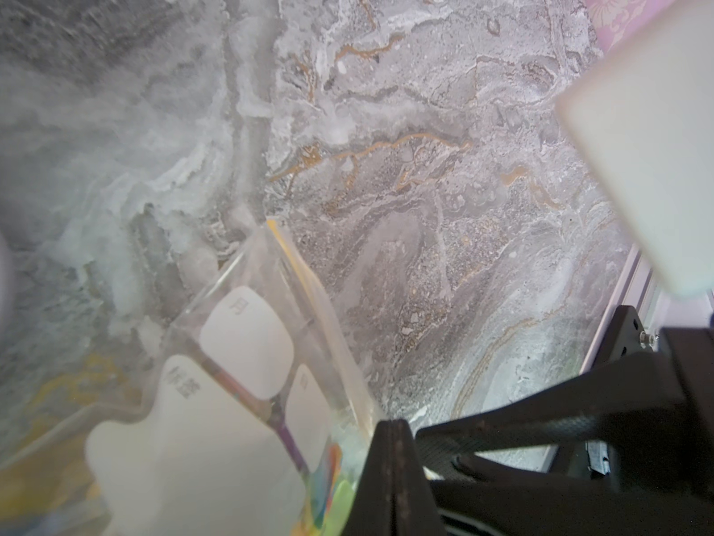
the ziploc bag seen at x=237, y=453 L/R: Left.
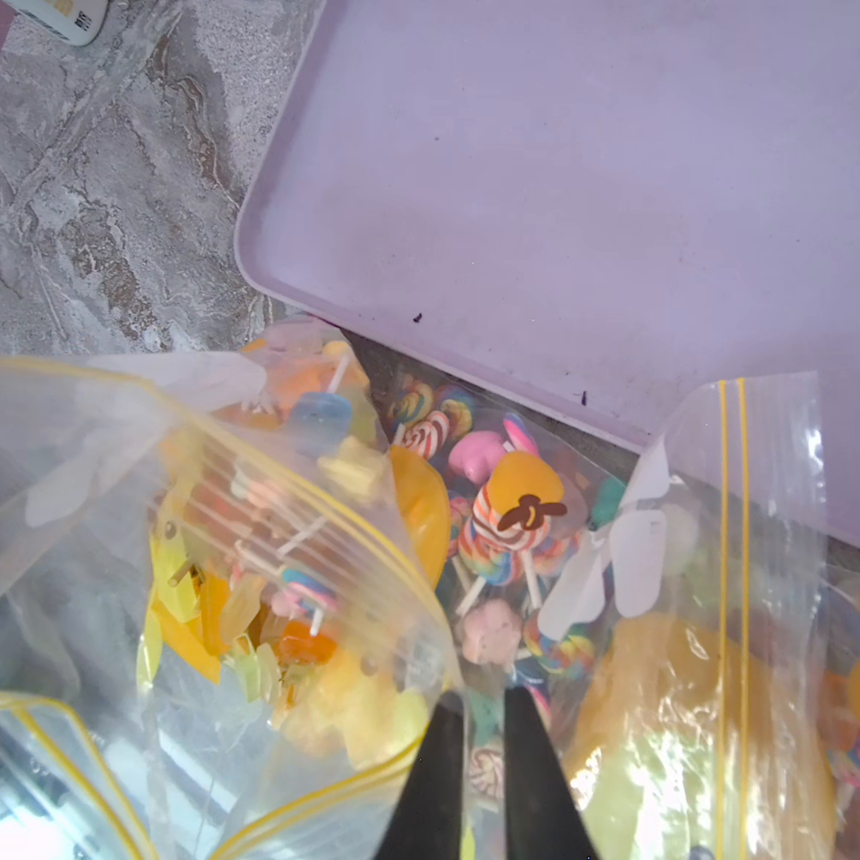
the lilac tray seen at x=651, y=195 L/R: Right.
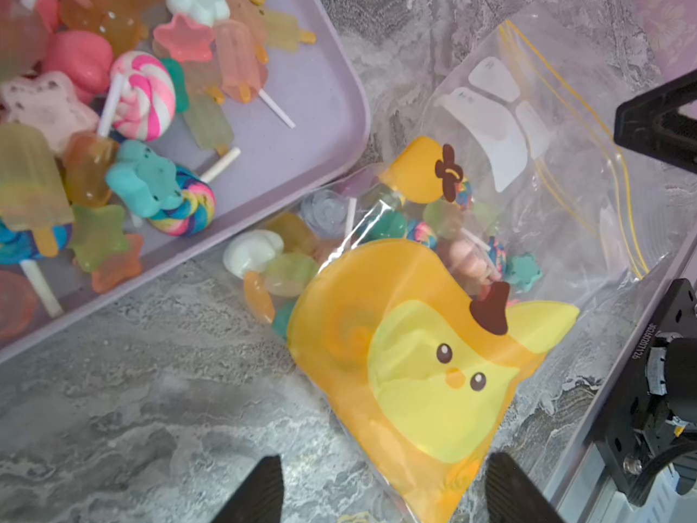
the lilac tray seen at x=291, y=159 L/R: Left.
